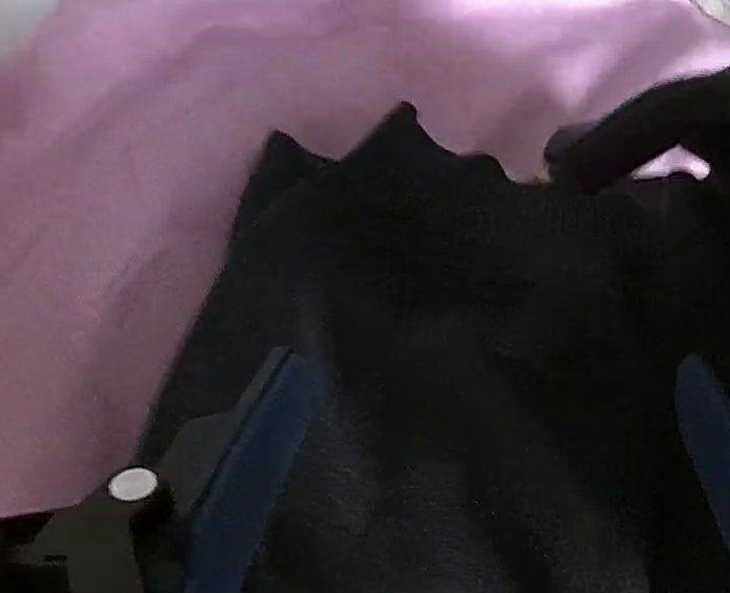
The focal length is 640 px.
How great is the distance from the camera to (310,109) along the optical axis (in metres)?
0.25

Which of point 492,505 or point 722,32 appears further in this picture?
point 722,32

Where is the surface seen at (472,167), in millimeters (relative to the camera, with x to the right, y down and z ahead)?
(37, -45, 216)

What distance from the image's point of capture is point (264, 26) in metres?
0.27

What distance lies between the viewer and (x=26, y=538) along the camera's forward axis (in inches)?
3.10

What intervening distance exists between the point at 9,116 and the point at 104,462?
15.0cm

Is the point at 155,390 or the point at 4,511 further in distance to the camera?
the point at 155,390

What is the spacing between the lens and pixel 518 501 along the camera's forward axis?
152mm

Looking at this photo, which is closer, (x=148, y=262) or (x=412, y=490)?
(x=412, y=490)

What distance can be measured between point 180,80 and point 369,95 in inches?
3.25

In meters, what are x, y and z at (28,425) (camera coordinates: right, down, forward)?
(-0.093, 0.038, 0.155)

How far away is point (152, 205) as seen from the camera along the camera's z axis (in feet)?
0.66

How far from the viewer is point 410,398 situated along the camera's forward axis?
0.17m

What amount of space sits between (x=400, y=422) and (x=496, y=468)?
28 millimetres

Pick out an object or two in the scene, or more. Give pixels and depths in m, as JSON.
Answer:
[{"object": "pink satin bedspread", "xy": [34, 244], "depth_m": 0.190}, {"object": "dark navy knitted garment", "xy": [501, 555], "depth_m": 0.146}]

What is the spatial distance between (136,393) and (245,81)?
143mm

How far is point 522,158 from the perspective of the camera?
26.0 centimetres

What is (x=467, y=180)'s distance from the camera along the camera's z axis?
212 mm
